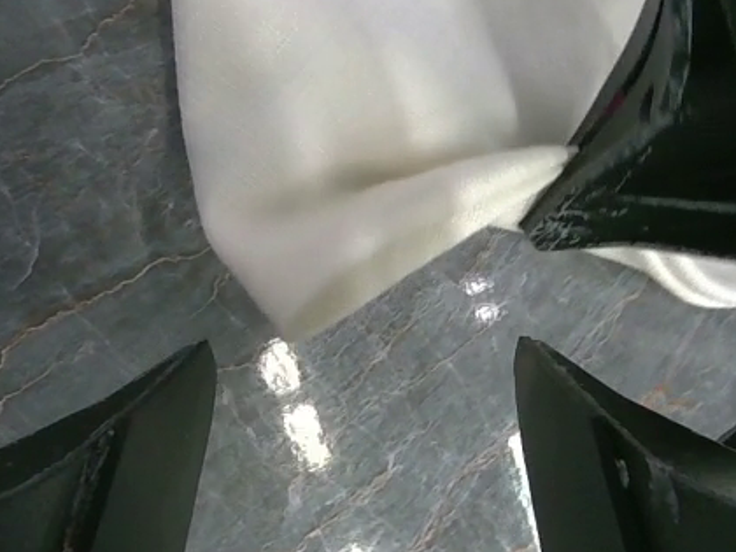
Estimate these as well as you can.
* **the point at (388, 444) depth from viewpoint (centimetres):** 21
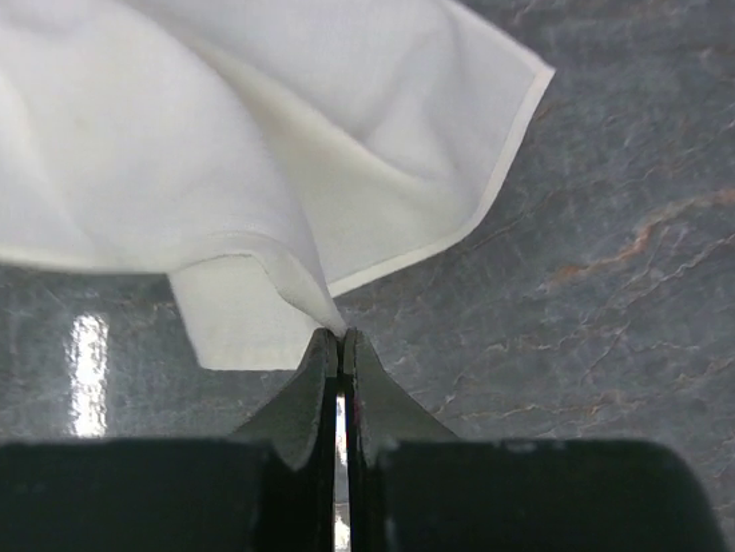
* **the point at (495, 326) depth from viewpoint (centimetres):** 33
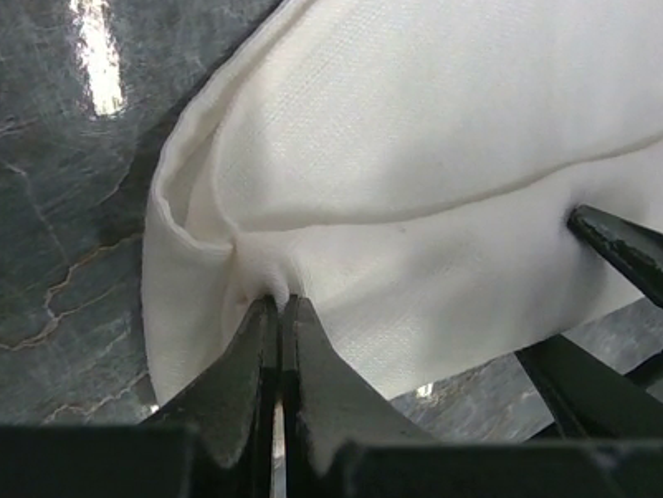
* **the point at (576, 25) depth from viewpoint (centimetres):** 19
